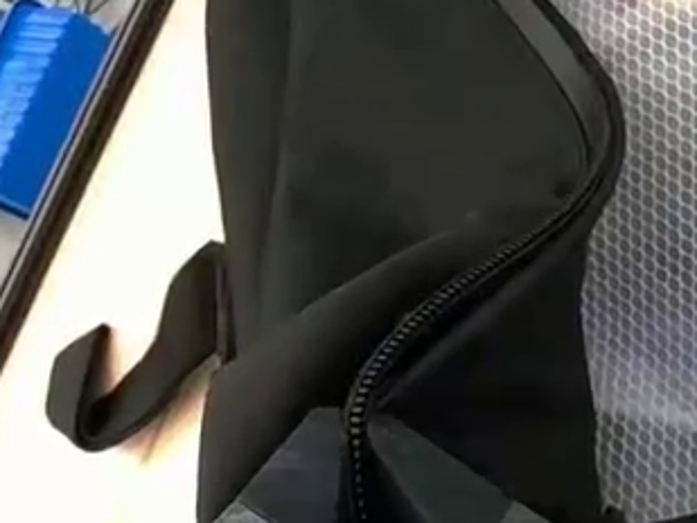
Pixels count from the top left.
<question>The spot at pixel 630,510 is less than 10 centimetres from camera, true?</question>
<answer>no</answer>
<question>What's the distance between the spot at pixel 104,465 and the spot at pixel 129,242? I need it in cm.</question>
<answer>around 14.3 centimetres</answer>
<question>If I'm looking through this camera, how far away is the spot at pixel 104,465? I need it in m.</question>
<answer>around 0.394 metres</answer>
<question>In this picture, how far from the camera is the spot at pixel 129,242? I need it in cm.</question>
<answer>around 46.0 centimetres</answer>
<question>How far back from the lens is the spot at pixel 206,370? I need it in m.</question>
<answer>around 0.370 metres</answer>
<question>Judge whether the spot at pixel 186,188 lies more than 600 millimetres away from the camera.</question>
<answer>no</answer>
